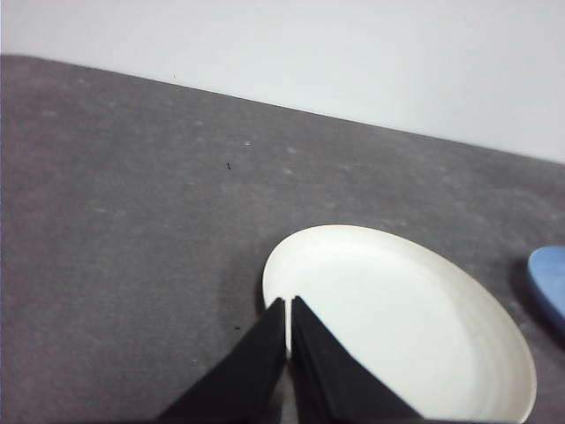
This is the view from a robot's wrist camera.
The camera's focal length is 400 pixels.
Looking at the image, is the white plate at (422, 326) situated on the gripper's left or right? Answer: right
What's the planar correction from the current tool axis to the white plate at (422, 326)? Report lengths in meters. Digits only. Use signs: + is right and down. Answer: (0.104, 0.125)
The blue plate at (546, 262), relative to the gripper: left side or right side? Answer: right
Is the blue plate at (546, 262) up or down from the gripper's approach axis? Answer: down
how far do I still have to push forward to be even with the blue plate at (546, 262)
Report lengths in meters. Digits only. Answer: 0.287
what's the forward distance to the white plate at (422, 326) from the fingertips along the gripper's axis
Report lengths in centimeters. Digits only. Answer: 16.2
